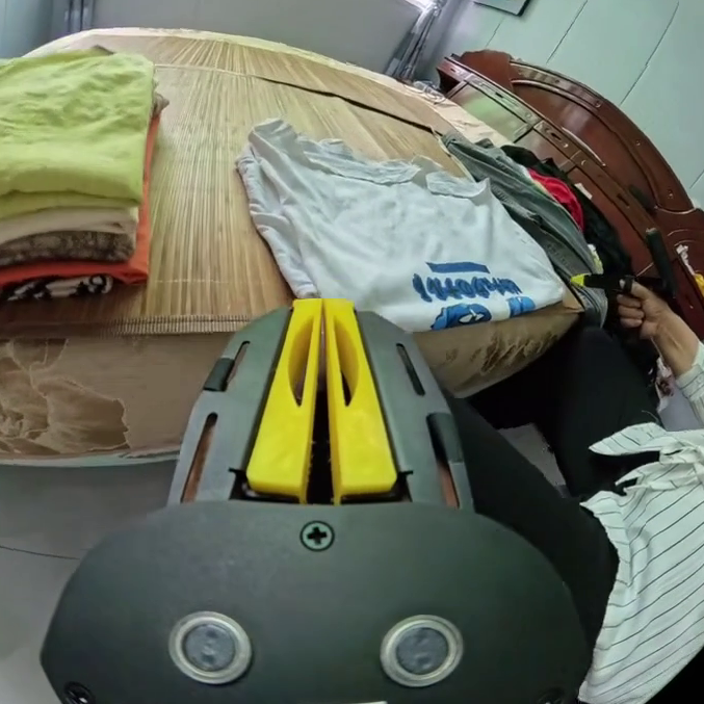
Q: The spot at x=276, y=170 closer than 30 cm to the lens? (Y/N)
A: N
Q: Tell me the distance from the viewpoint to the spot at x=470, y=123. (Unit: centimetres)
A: Approx. 181.2 cm
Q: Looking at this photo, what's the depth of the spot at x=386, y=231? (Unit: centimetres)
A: Approx. 52.8 cm
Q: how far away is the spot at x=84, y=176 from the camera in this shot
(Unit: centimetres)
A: Approx. 16.3 cm
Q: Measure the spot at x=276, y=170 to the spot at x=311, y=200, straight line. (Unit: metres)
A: Approx. 0.093 m
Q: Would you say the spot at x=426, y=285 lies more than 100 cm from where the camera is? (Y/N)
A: N
